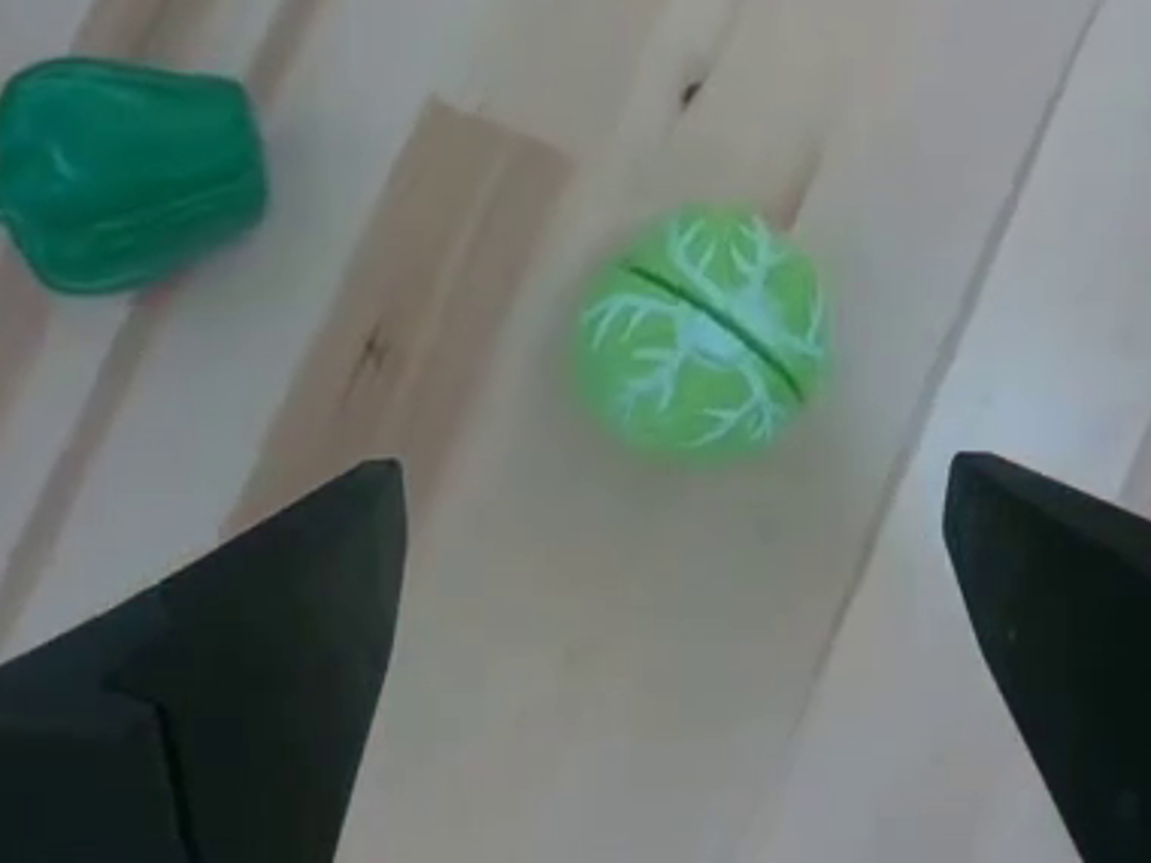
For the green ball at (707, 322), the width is 4.3 cm.
